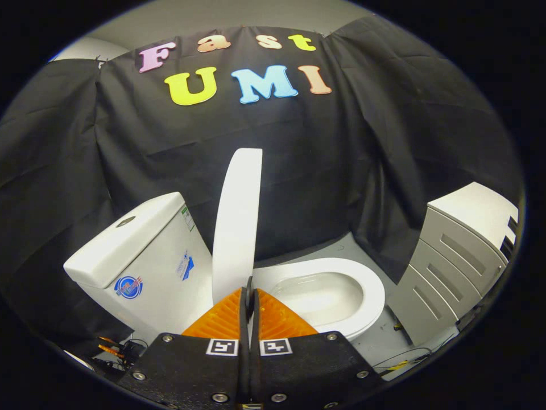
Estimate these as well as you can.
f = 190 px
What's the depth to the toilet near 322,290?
About 50 centimeters
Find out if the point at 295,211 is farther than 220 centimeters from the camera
No
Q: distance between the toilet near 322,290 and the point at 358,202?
About 92 centimeters
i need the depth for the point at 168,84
About 76 centimeters
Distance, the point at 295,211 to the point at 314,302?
About 72 centimeters
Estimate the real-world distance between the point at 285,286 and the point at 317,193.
About 80 centimeters
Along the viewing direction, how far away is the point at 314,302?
About 49 centimeters
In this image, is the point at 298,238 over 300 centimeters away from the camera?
No
